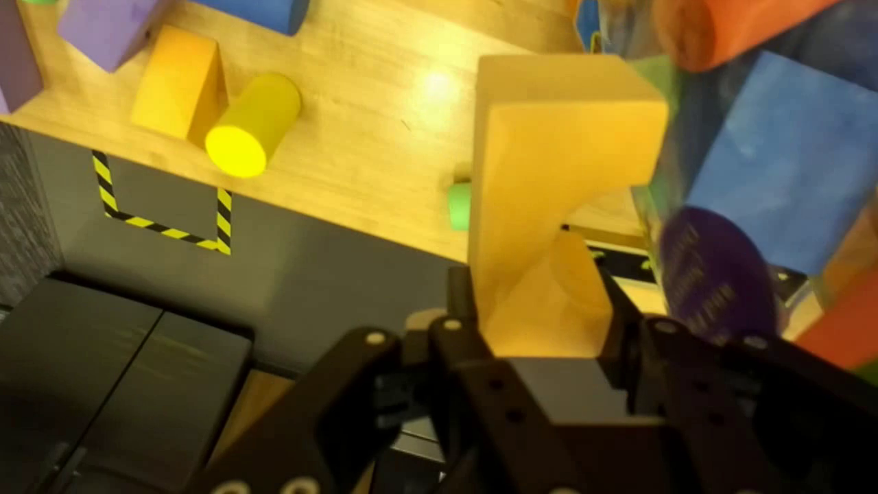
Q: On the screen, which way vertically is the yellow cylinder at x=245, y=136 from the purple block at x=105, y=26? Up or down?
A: Down
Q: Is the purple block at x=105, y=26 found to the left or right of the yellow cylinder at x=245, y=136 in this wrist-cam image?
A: Left
